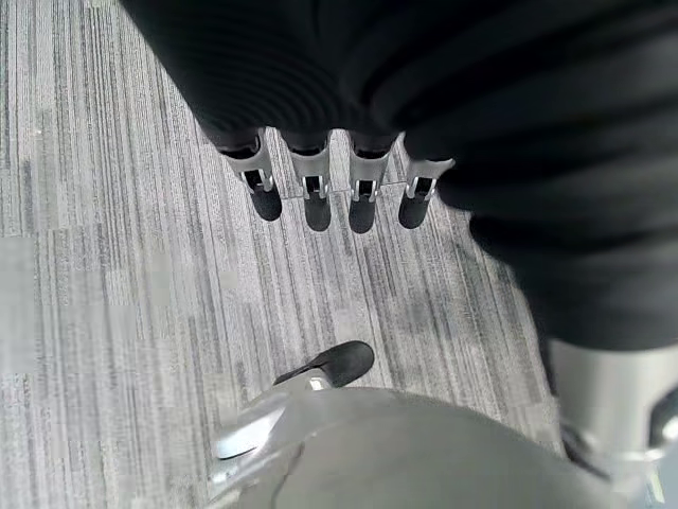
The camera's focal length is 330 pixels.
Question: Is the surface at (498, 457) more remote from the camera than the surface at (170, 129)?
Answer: no

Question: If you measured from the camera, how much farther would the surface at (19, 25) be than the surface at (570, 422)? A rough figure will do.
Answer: 48 centimeters

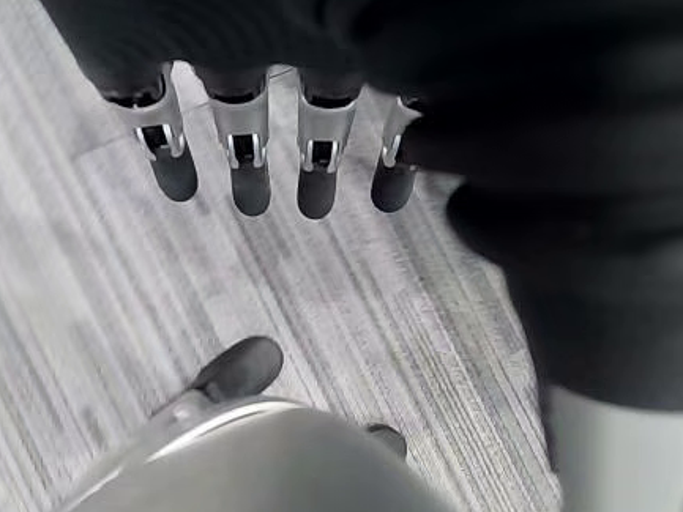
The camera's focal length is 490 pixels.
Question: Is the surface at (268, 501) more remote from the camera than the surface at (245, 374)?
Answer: no

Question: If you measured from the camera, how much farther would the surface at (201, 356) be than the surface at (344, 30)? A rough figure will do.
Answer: 48 centimeters

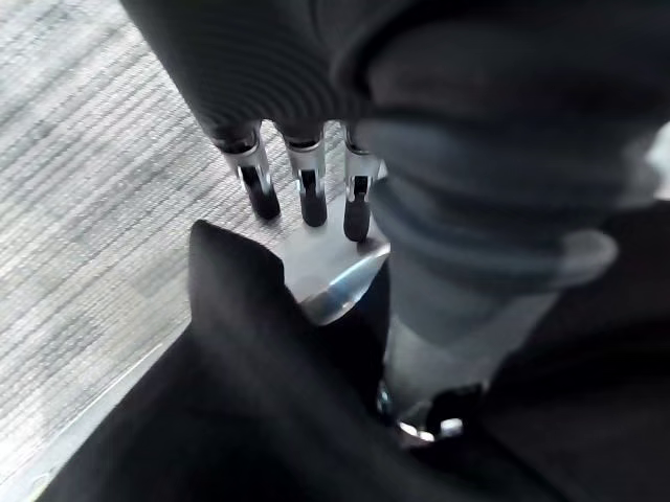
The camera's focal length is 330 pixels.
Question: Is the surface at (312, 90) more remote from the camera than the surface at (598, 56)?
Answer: yes

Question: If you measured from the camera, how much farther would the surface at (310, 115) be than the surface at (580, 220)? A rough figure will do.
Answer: 2 centimeters

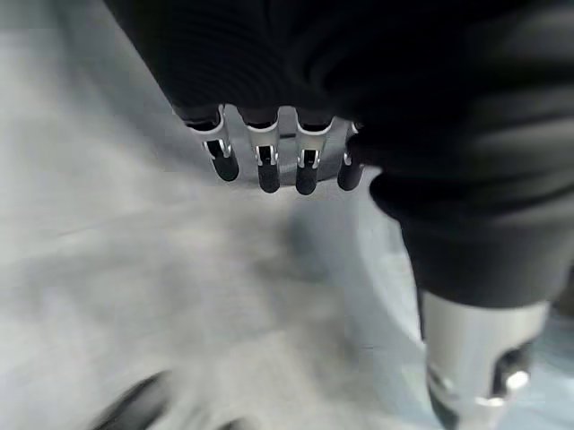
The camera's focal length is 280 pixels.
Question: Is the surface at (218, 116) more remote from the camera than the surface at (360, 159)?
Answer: yes

